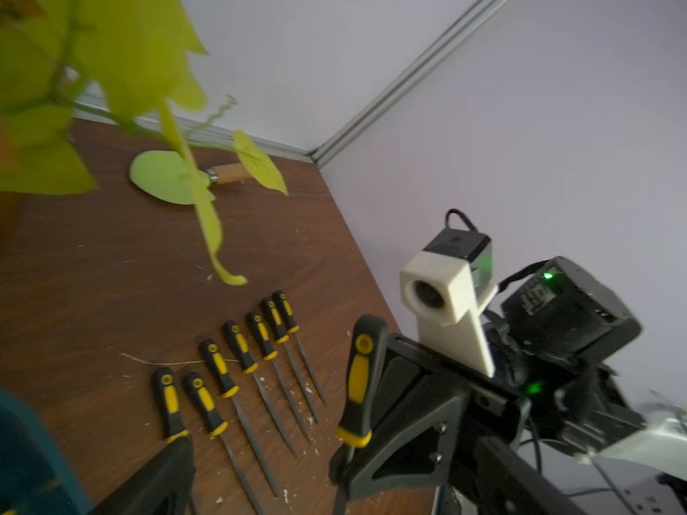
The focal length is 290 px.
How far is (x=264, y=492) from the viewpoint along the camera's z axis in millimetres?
284

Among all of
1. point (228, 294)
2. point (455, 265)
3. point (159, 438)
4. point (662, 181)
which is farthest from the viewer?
point (662, 181)

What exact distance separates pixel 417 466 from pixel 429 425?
0.093 feet

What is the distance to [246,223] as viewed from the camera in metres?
0.446

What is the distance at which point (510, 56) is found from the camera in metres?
0.621

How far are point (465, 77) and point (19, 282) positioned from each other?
772 mm

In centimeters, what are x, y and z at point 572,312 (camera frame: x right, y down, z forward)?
(15.1, 3.4, 19.6)

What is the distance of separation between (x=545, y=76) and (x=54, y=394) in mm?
835

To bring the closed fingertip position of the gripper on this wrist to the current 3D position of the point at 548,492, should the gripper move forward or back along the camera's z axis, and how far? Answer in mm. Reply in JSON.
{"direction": "back", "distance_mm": 23}

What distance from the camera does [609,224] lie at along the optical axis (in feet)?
1.880

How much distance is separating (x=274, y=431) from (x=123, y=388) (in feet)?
0.545

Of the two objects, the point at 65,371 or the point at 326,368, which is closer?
the point at 65,371

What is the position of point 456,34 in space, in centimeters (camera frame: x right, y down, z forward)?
(23.2, -42.9, 64.3)

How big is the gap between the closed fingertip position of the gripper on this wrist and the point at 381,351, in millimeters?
47

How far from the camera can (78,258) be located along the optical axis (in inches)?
9.84

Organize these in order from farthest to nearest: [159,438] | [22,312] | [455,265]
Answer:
[159,438], [22,312], [455,265]

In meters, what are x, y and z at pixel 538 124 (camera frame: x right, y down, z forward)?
(0.383, -0.243, 0.610)

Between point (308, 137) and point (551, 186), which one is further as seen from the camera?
point (308, 137)

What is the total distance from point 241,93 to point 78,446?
47.6 centimetres

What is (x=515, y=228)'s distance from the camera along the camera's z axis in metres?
0.637

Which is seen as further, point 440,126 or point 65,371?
point 440,126

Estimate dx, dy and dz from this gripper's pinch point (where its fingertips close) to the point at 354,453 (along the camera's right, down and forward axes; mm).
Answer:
(9, 40, 56)

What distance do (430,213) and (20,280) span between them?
0.681 metres

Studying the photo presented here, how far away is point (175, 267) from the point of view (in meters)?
0.320

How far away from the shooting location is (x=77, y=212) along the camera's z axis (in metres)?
0.267

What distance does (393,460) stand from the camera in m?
0.162

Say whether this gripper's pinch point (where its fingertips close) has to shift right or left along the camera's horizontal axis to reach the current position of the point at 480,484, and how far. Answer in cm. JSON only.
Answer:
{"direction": "right", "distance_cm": 4.7}
